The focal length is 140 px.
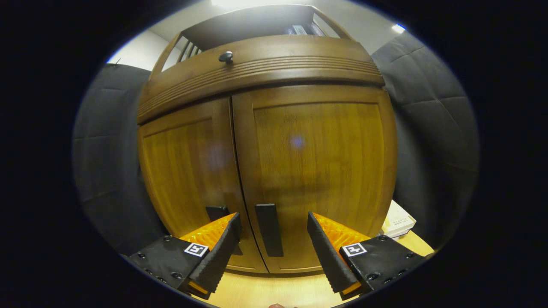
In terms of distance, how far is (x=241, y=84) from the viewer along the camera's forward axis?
0.18m

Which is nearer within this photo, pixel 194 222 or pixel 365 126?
pixel 365 126

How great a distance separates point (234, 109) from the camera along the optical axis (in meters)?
0.19

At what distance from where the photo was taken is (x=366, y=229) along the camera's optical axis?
0.682ft

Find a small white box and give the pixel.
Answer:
[398,220]

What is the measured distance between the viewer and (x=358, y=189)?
0.20 m

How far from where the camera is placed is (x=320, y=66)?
16.8cm

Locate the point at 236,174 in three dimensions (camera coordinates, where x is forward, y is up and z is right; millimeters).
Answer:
(208, -31, -59)

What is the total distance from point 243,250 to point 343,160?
29.5 cm

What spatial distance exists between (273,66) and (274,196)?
9.32 inches

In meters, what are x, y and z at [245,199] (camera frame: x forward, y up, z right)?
(0.213, -0.078, -0.049)

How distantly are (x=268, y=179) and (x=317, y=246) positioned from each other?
13.2 centimetres

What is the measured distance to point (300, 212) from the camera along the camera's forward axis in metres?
0.21

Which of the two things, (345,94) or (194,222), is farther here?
(194,222)

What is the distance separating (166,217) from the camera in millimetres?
236

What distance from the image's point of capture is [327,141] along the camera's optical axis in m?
0.19

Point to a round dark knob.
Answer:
(226,56)

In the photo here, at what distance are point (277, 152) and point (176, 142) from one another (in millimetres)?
186

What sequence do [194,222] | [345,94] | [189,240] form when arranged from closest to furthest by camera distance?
1. [189,240]
2. [345,94]
3. [194,222]
